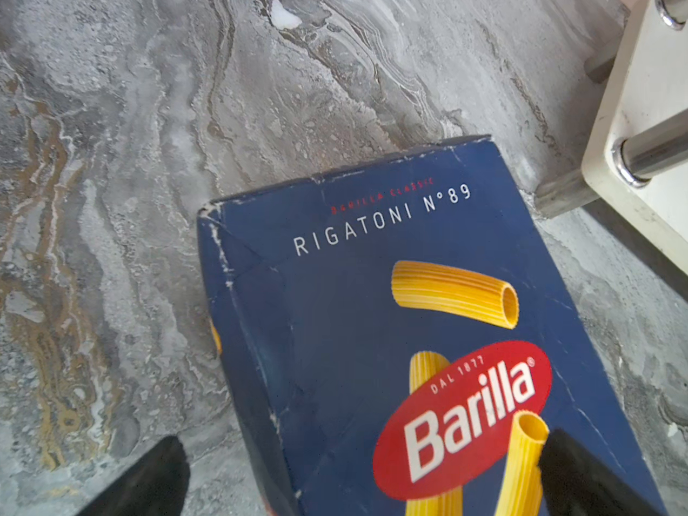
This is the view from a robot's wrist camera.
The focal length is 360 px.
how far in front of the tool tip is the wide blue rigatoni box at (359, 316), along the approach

About 4.6 cm.

